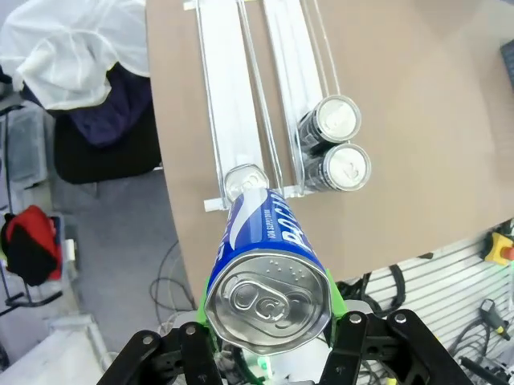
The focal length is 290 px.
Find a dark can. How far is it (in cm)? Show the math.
Location: (332, 123)
Opposite edges: (318, 104), (337, 144)
Size in pixels = √((337 - 318)² + (144 - 104)²) = 44 px
True size ≈ 5.1 cm
Distance = focal length · true size / size in pixels = 290 · 5.1 / 44 = 33.6 cm
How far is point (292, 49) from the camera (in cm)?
44.4
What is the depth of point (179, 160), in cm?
44.7
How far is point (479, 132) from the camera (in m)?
0.487
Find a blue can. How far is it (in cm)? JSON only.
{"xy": [268, 300], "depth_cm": 11.6}
